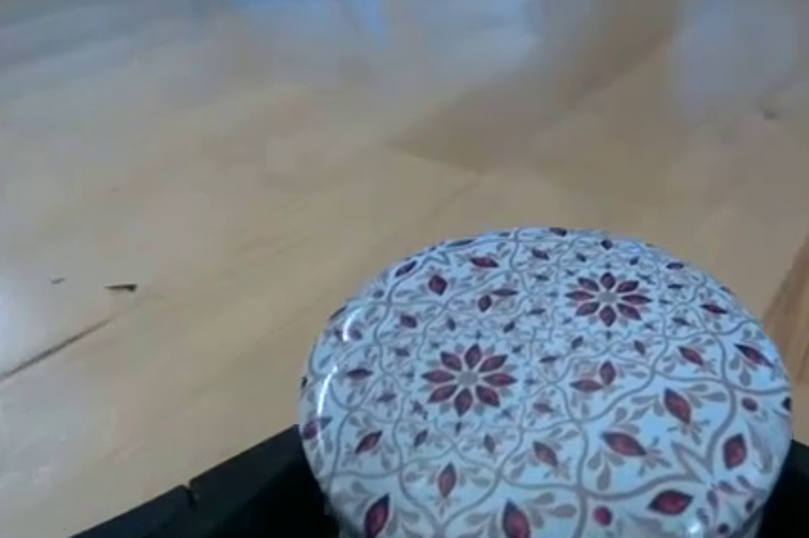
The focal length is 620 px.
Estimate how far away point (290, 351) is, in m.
0.13
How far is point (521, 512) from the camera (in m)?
0.07
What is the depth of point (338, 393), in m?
0.09
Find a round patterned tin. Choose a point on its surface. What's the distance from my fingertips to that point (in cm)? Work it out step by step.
Where the fingertips would meet: at (523, 439), depth ≈ 11.0 cm
Round patterned tin: at (546, 430), depth ≈ 7.6 cm
Forward = object depth − fingertip depth = 7.6 − 11.0 = -3.4 cm
Right of the fingertips ≈ 0.0 cm
Down from the fingertips ≈ -0.7 cm
Total distance = √(forward² + right² + down²) = √((-3.4)² + 0.0² + (-0.7)²) = 3.5 cm
